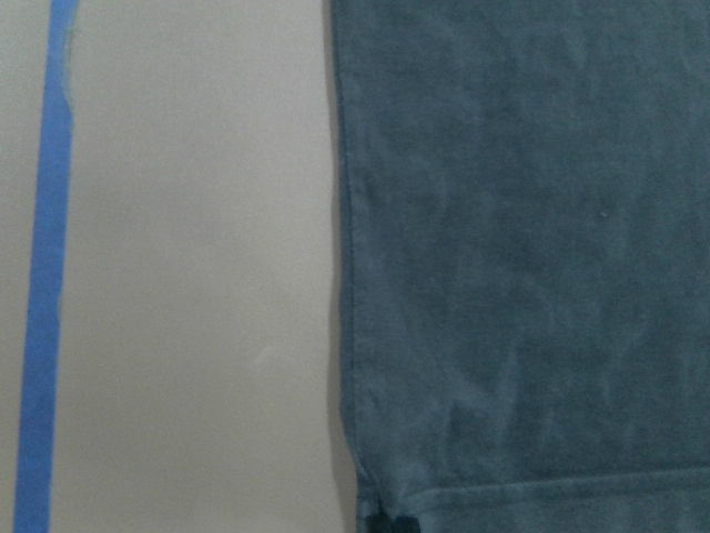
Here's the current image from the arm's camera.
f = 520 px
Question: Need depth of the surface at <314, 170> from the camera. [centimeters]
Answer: 18.2 centimeters or so.

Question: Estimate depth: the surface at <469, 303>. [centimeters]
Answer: Roughly 18.4 centimeters from the viewpoint.

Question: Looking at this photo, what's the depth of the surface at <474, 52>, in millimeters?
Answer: Around 200 millimeters.

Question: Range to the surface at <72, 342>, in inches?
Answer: Looks like 6.4 inches.

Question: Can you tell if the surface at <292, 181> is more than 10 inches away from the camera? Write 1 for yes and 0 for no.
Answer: 0

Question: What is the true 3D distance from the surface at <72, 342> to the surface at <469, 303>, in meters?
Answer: Looks like 0.132 meters.

